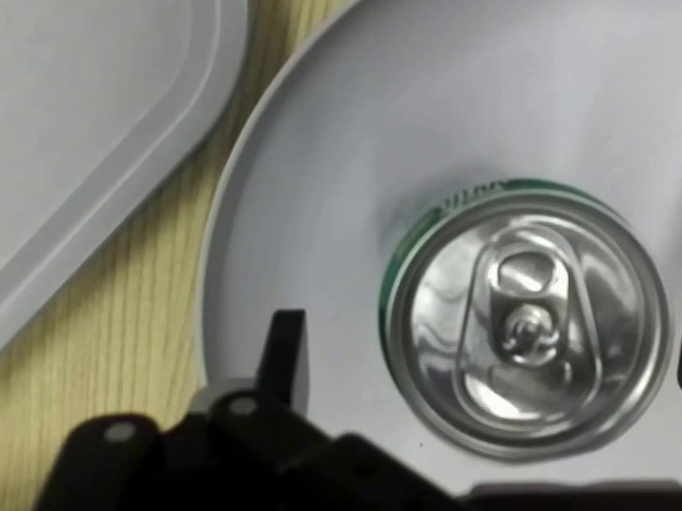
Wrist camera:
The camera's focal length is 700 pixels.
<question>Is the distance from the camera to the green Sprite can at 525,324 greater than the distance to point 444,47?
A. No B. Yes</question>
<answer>A.</answer>
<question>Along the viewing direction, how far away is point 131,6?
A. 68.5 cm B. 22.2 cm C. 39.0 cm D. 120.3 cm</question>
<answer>B.</answer>
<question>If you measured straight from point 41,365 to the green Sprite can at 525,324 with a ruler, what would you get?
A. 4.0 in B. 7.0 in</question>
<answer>B.</answer>
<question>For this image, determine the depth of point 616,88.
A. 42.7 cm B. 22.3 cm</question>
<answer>B.</answer>
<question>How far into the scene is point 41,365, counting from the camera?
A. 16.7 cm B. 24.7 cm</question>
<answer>B.</answer>
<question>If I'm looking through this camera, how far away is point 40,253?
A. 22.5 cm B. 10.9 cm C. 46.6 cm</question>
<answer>A.</answer>
